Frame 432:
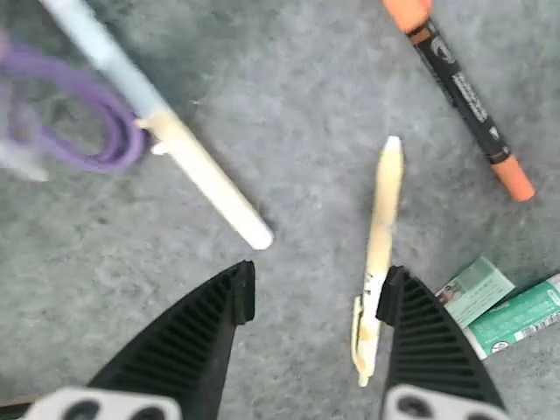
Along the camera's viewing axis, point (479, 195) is 205 mm out.
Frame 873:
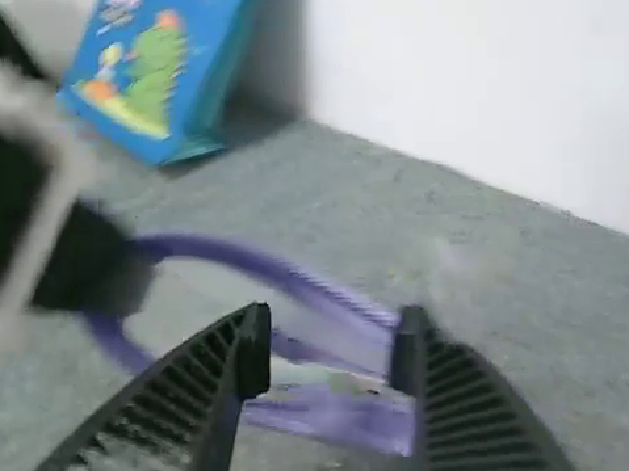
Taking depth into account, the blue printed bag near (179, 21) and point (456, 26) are 260 mm apart.
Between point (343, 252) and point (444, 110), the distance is 170 mm.
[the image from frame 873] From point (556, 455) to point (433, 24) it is 448 mm.
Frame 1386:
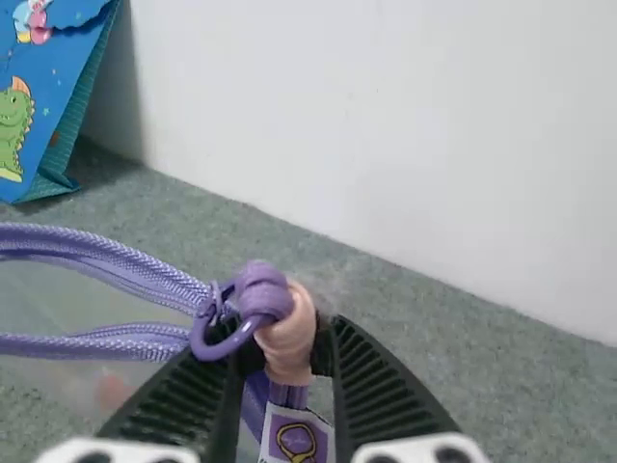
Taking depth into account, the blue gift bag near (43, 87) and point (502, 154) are 514 mm apart.
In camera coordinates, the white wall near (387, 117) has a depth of 421 mm.
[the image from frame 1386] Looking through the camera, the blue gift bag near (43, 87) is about 513 mm away.
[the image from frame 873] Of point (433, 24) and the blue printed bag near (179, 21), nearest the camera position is point (433, 24).
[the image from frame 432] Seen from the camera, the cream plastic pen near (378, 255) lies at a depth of 204 mm.
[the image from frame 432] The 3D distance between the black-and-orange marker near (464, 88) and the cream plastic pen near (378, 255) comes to 88 mm.
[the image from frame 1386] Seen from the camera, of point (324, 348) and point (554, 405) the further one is point (554, 405).
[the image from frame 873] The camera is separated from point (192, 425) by 90 mm.
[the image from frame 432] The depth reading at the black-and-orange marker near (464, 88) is 180 mm.
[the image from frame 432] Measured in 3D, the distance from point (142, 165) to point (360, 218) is 111 mm.
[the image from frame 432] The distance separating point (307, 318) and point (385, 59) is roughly 140 mm.
